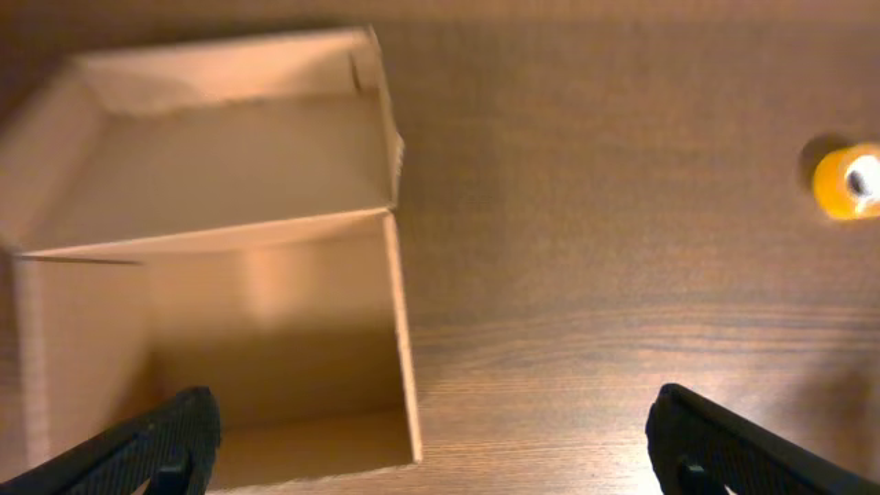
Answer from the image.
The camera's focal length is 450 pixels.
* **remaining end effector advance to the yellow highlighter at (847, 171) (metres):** 0.267
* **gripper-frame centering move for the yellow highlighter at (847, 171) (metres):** right by 0.317, down by 0.025
